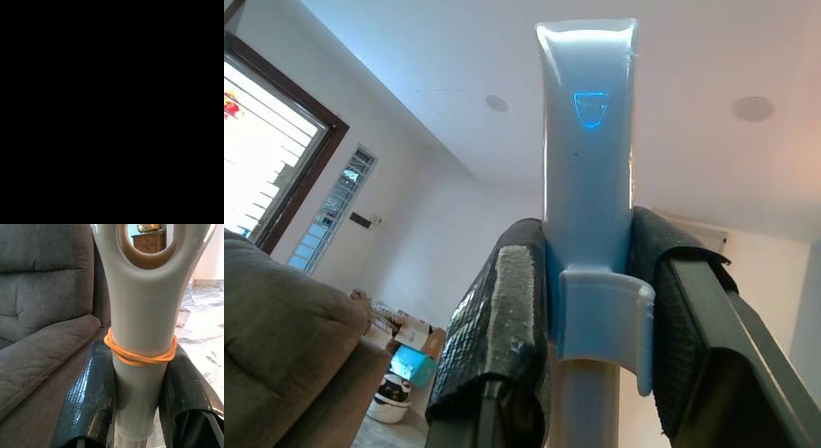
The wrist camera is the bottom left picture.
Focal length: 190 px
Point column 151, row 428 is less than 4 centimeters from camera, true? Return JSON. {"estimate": false}
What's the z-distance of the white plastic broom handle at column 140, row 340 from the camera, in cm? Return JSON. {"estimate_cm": 5.9}
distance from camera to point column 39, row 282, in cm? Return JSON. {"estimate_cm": 76.8}
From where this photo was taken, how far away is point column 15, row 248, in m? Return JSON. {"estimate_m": 0.761}
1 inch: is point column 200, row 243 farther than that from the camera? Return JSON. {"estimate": true}
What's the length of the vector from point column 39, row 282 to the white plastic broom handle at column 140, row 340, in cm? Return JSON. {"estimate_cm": 79.8}
